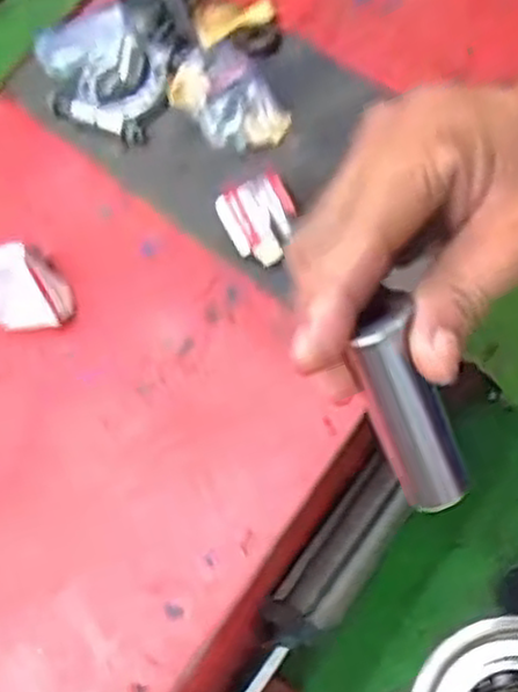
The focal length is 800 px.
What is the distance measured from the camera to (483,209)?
0.266 metres

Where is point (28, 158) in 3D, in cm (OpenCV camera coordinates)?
(-23.2, -19.0, 93.2)

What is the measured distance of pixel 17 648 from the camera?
70.8cm

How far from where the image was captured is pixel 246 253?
825mm

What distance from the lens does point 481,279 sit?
0.263 m

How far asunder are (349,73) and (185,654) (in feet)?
2.078

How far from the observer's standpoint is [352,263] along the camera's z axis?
25.3 centimetres

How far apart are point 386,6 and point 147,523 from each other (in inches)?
24.57

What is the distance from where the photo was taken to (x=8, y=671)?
70.0cm

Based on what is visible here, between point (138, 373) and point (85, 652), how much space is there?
257 mm

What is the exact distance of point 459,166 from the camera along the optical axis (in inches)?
10.23

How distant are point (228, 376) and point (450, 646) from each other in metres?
0.451

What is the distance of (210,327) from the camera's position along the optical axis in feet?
2.669

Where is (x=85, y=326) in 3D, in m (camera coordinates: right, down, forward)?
(-0.164, -0.014, 0.840)

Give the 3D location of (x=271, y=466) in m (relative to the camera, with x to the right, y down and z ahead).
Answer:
(0.014, 0.111, 0.723)

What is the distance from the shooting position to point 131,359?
0.802 meters

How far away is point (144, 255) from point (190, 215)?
6.5cm
